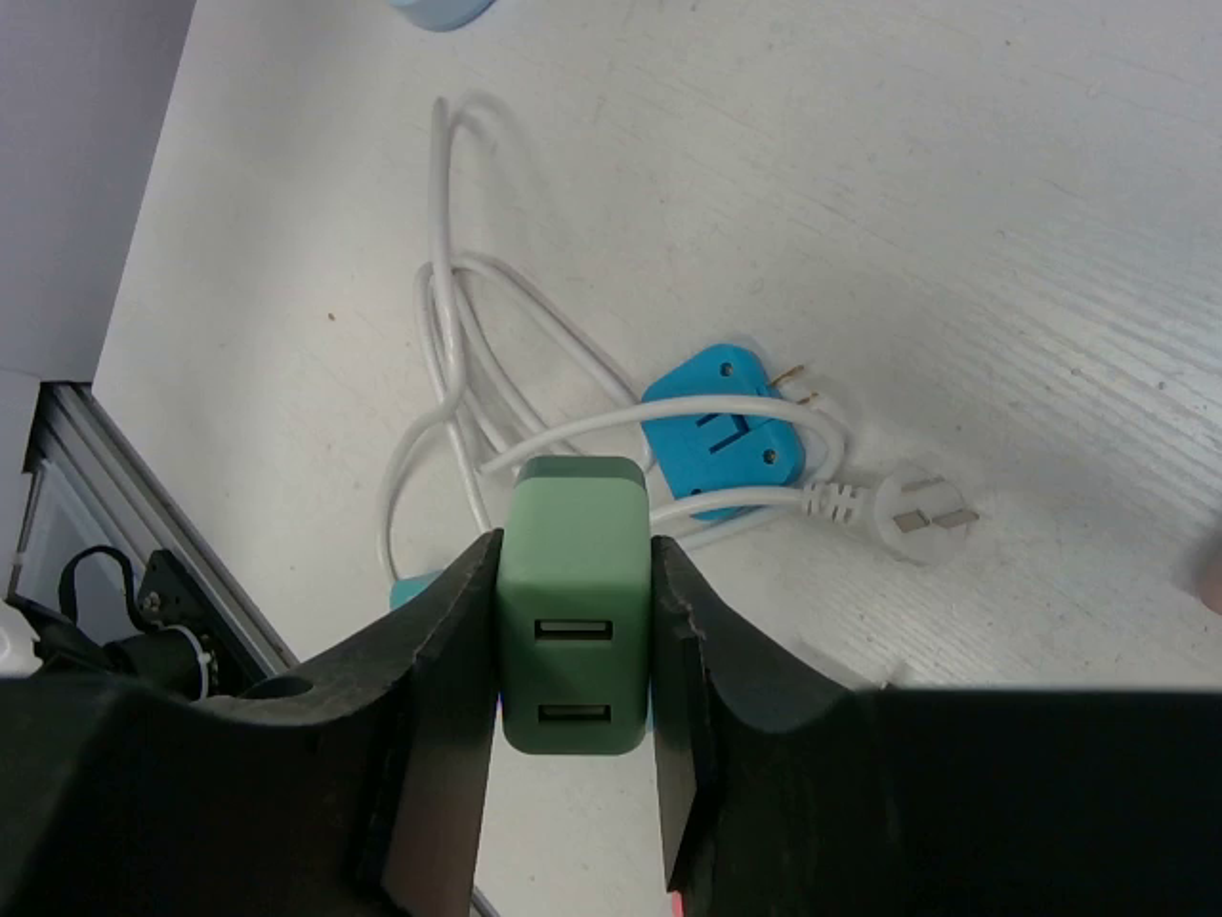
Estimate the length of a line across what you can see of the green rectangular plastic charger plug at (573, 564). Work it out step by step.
True size ≈ 5.5 cm
Endpoints: (573, 457), (573, 753)
Size in pixels = 753 - 457 = 296 px
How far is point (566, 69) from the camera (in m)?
0.360
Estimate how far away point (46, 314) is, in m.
0.631
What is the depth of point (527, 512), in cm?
13.3
